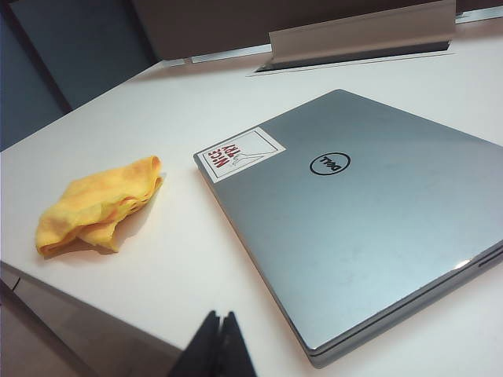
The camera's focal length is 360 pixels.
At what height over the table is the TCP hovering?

134 mm.

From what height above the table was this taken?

212 mm.

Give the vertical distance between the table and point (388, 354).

0 mm.

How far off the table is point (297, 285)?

21 mm.

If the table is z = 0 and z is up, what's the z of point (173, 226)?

0 mm.

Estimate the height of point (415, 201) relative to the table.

22 mm.

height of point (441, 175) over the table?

22 mm.

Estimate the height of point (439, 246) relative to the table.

22 mm.

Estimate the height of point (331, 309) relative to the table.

21 mm.

